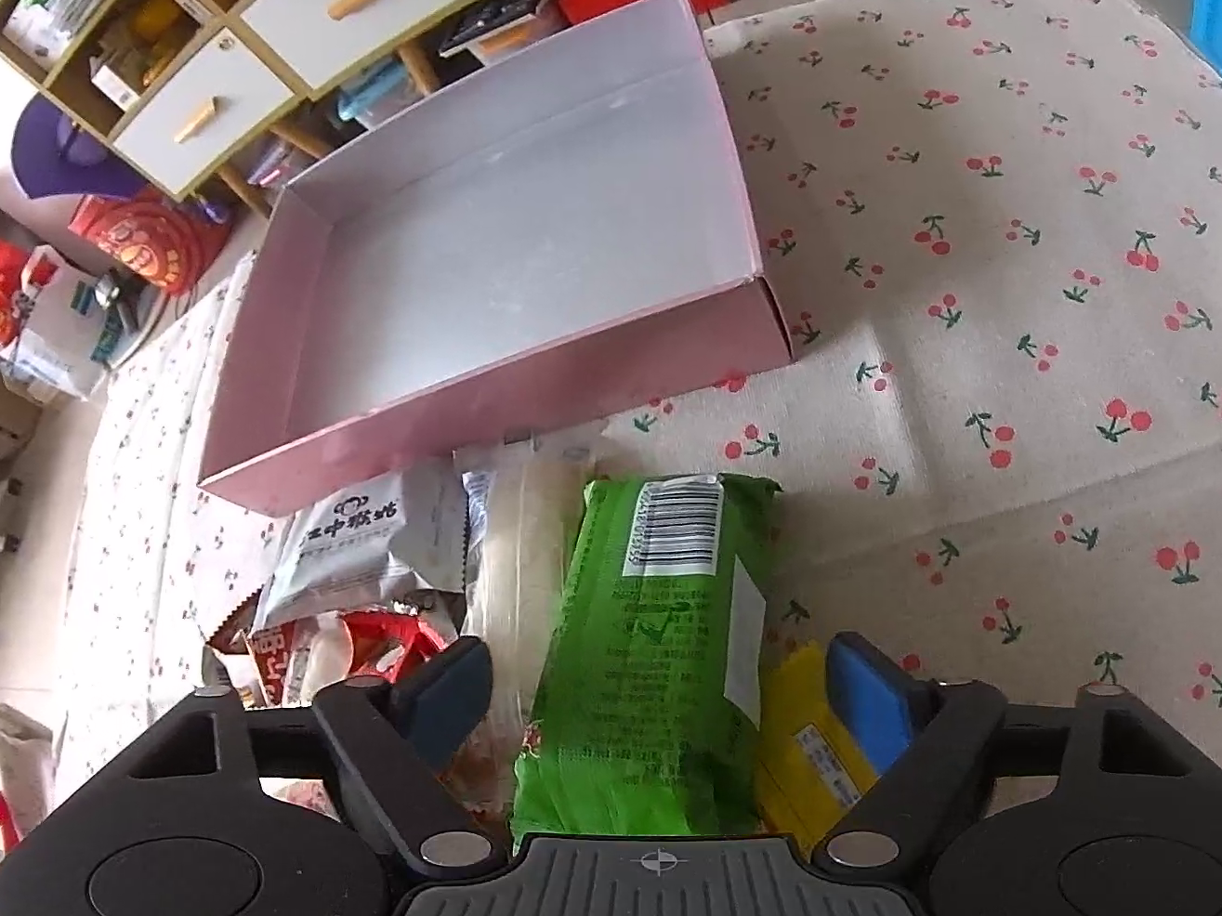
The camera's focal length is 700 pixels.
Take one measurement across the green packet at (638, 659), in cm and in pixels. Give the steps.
Actual size ~ 4.7 cm
Endpoints: (547, 654), (760, 667)
Size in the image = sqrt((760 - 547)**2 + (667 - 654)**2) = 213 px
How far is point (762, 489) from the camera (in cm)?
18.3
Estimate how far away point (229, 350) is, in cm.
28.5
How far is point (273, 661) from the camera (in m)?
0.217
